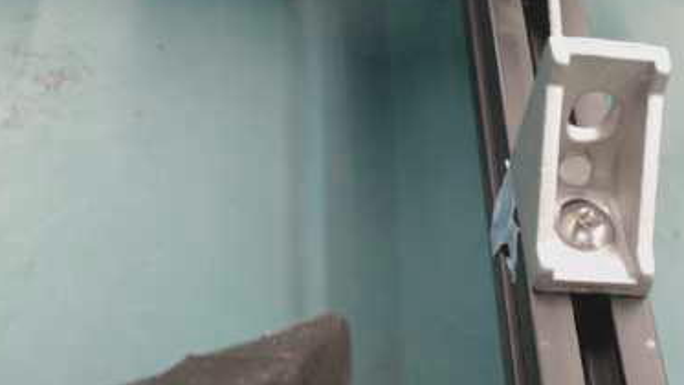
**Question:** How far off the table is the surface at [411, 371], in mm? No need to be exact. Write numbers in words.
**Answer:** zero millimetres

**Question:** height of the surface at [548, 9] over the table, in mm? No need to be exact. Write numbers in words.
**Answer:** thirty-six millimetres

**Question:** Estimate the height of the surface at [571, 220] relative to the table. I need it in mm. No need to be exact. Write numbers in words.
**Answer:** forty millimetres

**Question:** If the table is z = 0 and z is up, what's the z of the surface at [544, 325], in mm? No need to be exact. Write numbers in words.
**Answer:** thirty-seven millimetres

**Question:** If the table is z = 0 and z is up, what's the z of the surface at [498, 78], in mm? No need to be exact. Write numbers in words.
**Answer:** thirty-five millimetres

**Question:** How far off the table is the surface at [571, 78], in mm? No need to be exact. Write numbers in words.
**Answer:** fifty-nine millimetres

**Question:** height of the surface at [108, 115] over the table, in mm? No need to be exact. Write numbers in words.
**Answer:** zero millimetres

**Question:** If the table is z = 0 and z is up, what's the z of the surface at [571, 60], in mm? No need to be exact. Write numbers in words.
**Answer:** sixty-three millimetres

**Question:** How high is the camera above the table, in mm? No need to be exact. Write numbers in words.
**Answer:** one hundred sixty-nine millimetres

